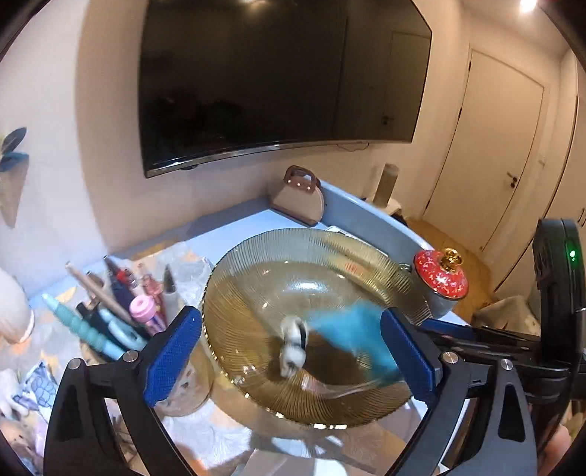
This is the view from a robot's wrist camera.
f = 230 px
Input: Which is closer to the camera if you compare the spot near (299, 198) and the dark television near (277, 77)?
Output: the dark television
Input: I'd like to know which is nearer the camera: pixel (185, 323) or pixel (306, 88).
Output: pixel (185, 323)
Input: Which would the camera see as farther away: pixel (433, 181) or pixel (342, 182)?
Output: pixel (433, 181)
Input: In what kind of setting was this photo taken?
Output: An indoor room
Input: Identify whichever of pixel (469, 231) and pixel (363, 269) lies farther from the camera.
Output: pixel (469, 231)
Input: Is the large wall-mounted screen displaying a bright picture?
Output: No
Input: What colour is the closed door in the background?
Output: White
